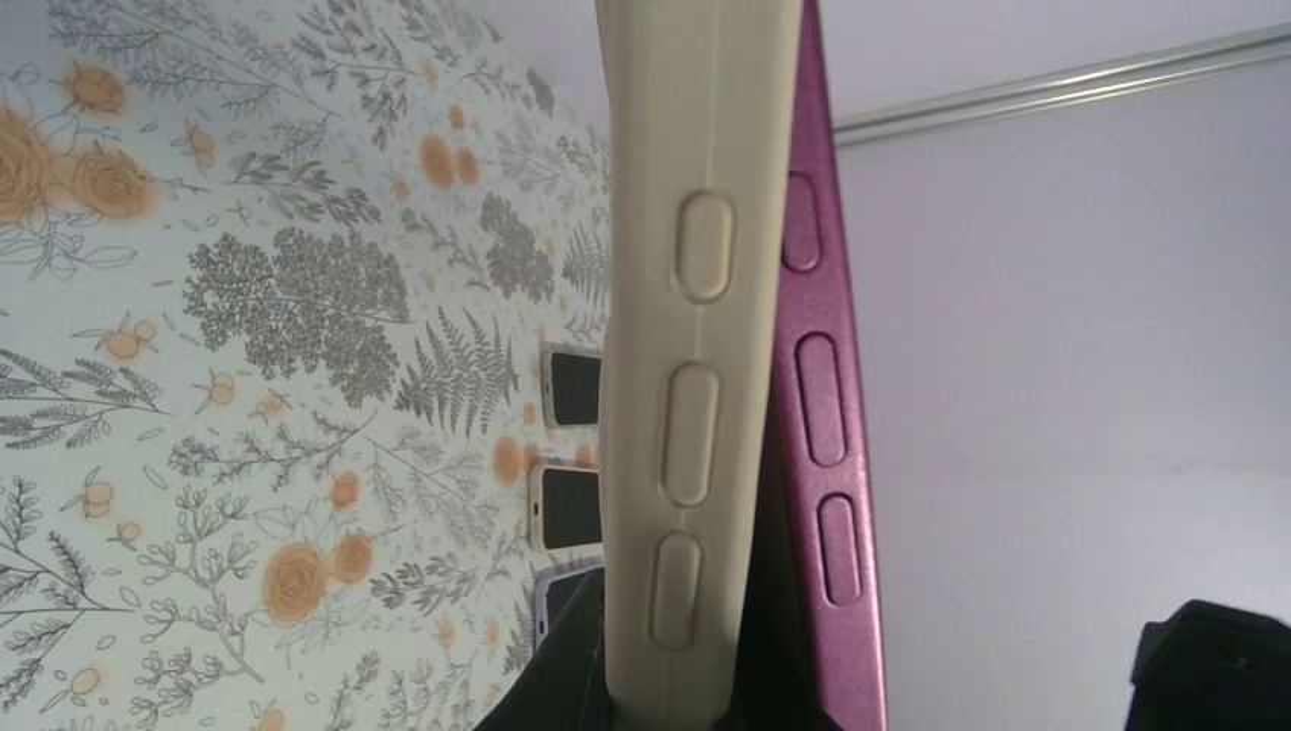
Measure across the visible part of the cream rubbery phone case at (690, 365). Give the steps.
True size ≈ 1.2 cm
Edges: (603, 365), (768, 365)
Size in the image = 768 - 603 = 165 px
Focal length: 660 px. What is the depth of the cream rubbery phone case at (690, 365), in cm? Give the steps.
Depth = focal length * true size / size in the image = 660 * 1.2 / 165 = 4.8 cm
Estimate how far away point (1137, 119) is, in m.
0.711
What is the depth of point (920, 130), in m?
0.786
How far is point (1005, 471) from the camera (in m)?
0.728
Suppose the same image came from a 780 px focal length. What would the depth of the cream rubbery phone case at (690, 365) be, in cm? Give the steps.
Depth = focal length * true size / size in the image = 780 * 1.2 / 165 = 5.7 cm
